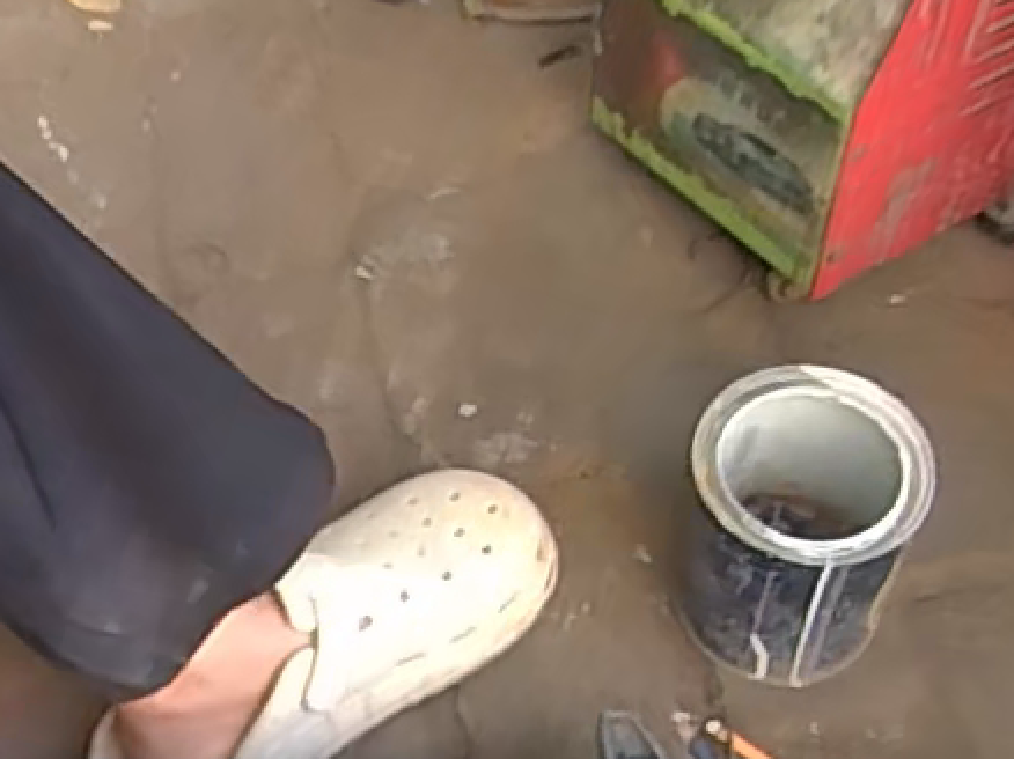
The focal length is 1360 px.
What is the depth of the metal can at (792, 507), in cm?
66.8
